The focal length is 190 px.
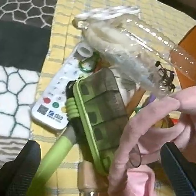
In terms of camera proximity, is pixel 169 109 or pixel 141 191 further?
pixel 141 191

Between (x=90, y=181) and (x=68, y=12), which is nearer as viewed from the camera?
(x=90, y=181)

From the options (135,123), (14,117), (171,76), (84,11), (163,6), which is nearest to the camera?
(135,123)

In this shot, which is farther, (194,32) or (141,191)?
(194,32)

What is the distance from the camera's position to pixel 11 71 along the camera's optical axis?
231mm

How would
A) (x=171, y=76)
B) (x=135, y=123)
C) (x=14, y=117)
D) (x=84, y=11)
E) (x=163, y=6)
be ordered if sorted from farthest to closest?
(x=163, y=6) → (x=84, y=11) → (x=171, y=76) → (x=14, y=117) → (x=135, y=123)

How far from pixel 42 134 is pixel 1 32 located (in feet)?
0.58

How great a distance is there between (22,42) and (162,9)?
1.436 feet

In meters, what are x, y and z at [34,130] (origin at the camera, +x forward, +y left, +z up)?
(0.203, 0.073, -0.038)

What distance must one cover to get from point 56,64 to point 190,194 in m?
0.23

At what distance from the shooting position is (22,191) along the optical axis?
0.265ft

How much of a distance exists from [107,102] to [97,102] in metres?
0.01

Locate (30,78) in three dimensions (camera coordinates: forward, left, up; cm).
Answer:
(23.6, 9.0, 2.6)

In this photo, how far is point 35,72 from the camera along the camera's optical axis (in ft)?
0.80

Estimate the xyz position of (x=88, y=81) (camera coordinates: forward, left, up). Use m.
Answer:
(0.201, 0.011, 0.018)

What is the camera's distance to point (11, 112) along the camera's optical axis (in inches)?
8.04

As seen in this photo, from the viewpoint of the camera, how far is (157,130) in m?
0.18

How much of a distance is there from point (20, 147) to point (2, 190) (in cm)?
13.1

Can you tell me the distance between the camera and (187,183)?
7.6cm

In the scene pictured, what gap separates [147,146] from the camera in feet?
0.62

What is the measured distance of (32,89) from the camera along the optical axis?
23.0cm

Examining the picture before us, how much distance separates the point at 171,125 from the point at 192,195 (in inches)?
6.44

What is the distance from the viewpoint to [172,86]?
0.31 metres
